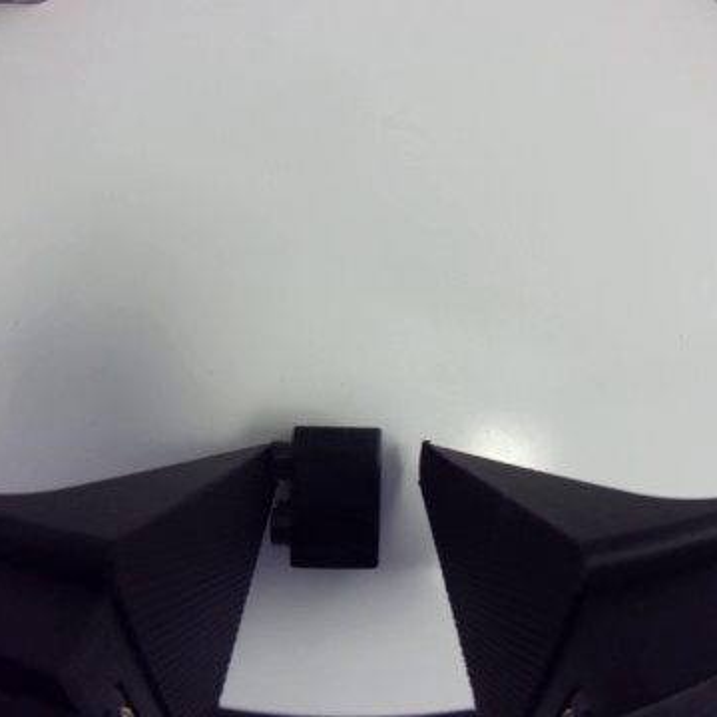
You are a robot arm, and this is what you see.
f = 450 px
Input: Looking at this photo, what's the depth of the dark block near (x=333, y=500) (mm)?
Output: about 107 mm
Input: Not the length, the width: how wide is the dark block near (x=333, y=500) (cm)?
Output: about 2.2 cm
